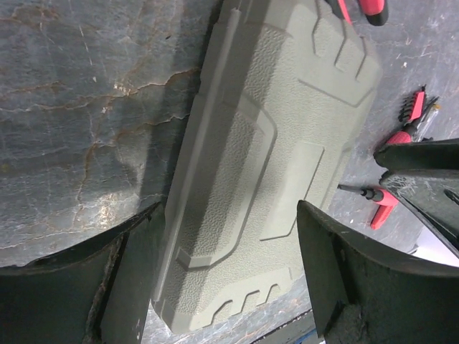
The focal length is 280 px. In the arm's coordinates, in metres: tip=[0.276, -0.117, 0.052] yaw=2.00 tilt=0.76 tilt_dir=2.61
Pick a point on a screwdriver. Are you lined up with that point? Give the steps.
Screwdriver: pixel (380, 196)
Going straight down, the gripper lands at: (230, 209)
Offset right in the picture ≈ 0.275 m
Offset up in the picture ≈ -0.110 m, after correcting for the viewing angle (in raw pixels, the point is above the landing spot)
Picture right, in the arm's axes = (cos(yaw), sin(yaw)) = (cos(2.00), sin(2.00)) = (-0.416, 0.909)
Picture up, in the arm's axes = (-sin(yaw), cos(yaw)) = (-0.909, -0.416)
Move = offset right × picture right + offset up × picture up = 0.275 × (-0.416, 0.909) + (-0.110) × (-0.909, -0.416) = (-0.014, 0.296) m
New position = tip + move = (0.276, -0.117) + (-0.014, 0.296) = (0.262, 0.179) m
Length of the move = √((-0.014)² + 0.296²) = 0.296 m
Lined up (within 0.02 m)? 0.296 ≥ 0.02, so no
